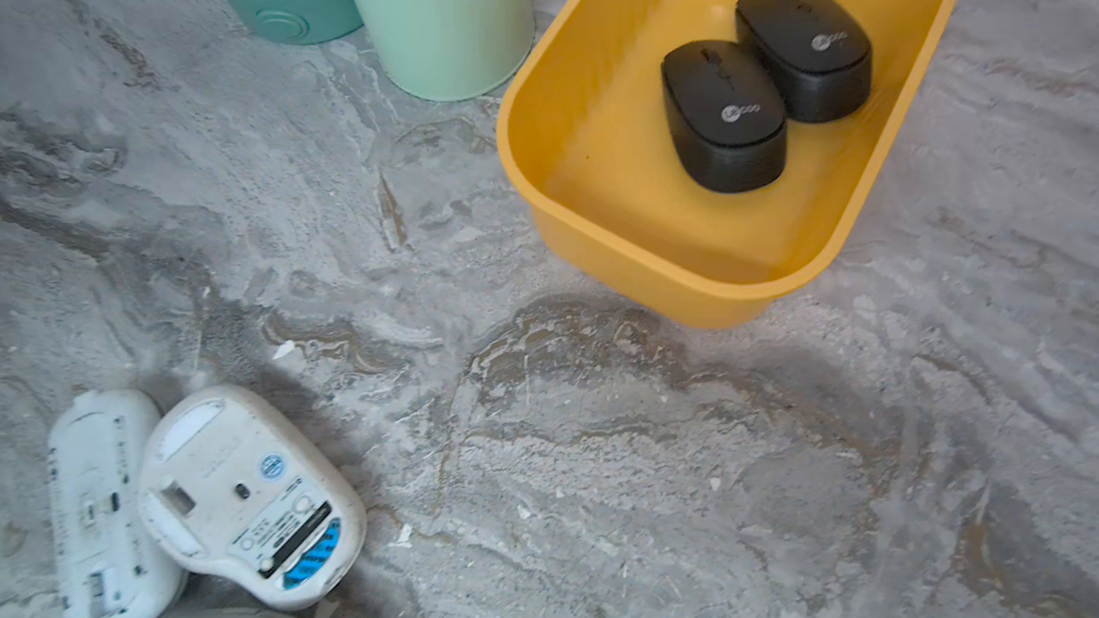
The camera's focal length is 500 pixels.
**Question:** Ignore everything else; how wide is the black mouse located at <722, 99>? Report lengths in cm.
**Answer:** 6.0 centimetres

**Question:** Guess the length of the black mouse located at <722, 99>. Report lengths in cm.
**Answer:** 9.0 centimetres

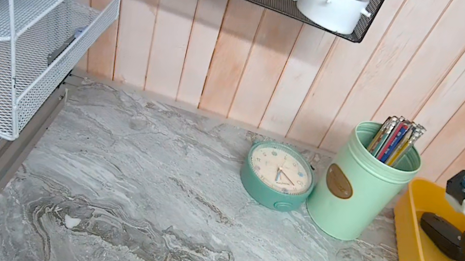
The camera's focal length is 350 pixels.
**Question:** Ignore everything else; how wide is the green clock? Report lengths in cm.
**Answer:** 11.5 centimetres

